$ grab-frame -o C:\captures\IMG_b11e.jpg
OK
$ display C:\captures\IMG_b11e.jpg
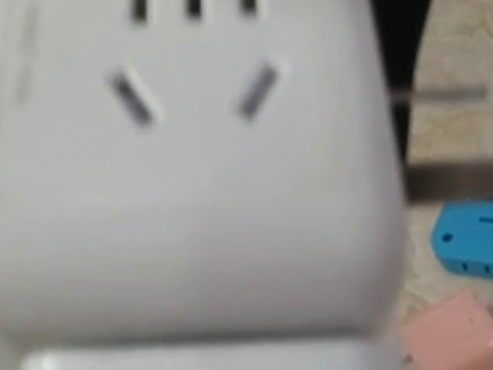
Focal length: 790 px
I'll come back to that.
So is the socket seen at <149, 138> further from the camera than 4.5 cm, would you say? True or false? True.
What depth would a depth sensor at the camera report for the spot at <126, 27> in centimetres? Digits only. 8.9
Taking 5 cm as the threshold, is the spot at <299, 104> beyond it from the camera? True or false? True.
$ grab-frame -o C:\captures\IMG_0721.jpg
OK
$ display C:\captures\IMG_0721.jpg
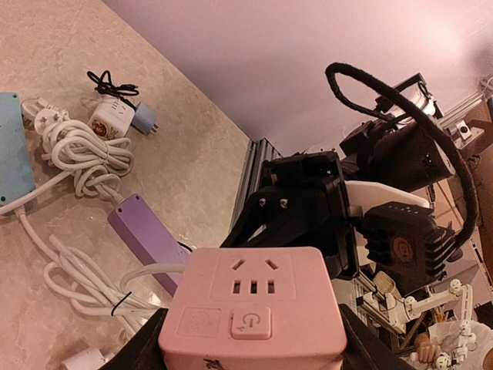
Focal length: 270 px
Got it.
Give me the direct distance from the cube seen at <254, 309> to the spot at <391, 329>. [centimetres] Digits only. 113.1
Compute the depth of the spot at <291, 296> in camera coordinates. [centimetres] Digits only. 8.9
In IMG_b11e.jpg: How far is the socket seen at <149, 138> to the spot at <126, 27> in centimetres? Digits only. 1.6
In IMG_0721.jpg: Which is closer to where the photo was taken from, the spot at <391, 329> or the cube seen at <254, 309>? cube seen at <254, 309>
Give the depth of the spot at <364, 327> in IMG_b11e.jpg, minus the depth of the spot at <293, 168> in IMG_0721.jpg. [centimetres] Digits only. -11.5
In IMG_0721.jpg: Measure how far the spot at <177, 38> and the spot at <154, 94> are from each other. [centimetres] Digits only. 26.4
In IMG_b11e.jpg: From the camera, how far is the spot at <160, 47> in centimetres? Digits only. 8.7
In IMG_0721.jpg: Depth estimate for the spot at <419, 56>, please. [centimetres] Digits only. 60.3
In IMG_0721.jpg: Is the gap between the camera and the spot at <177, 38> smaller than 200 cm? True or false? True.
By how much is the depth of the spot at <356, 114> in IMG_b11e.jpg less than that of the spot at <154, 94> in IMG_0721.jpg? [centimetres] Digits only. 46.0
